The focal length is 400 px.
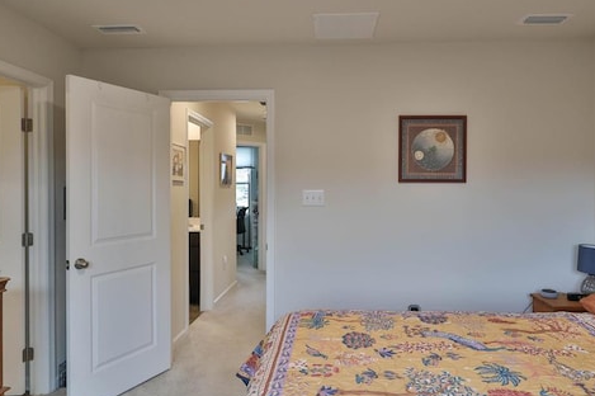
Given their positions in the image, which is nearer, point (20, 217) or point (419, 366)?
point (419, 366)

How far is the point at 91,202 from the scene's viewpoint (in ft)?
8.24

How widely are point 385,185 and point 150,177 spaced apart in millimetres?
1706

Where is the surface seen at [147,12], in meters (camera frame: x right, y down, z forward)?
(-0.91, -1.13, 2.47)

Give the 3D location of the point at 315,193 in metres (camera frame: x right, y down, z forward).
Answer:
(0.14, -0.03, 3.05)

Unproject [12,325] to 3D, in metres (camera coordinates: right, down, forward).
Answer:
(-1.82, 0.82, 2.64)

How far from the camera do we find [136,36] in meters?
2.86

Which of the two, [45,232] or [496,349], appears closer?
[496,349]

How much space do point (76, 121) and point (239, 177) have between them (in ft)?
18.7

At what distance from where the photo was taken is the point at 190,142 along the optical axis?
495 centimetres

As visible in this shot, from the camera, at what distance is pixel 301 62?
9.96ft

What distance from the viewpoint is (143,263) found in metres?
2.84

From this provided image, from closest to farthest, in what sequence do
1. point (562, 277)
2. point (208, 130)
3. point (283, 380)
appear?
1. point (283, 380)
2. point (562, 277)
3. point (208, 130)

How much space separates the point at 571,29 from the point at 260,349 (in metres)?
2.87

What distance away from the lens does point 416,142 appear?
298cm

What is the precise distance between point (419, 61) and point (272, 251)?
1805mm

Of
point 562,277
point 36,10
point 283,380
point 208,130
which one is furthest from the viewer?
point 208,130

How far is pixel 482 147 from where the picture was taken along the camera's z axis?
2951mm

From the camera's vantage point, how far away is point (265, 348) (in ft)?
6.01

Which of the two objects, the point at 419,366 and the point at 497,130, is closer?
the point at 419,366

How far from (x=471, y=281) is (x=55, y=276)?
295cm

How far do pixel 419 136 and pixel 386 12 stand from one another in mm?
942

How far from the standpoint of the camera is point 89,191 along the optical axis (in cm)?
250
